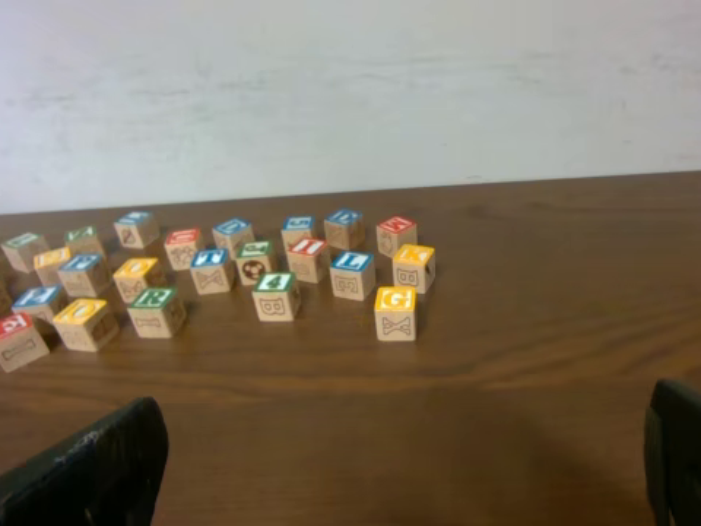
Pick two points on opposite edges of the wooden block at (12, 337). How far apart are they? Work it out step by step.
Physical size ≈ 3.9 cm
Opposite edges: (3, 319), (26, 365)
Apparent size = √((26 − 3)² + (365 − 319)²) = 51 px
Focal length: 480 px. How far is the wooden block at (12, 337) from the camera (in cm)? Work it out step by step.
Depth = focal length × physical size / apparent size = 480 × 3.9 / 51 = 36.7 cm
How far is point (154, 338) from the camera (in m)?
0.386
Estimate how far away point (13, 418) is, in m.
0.322
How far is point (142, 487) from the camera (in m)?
0.085
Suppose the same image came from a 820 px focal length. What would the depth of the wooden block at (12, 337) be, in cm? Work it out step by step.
Depth = focal length × physical size / apparent size = 820 × 3.9 / 51 = 62.7 cm
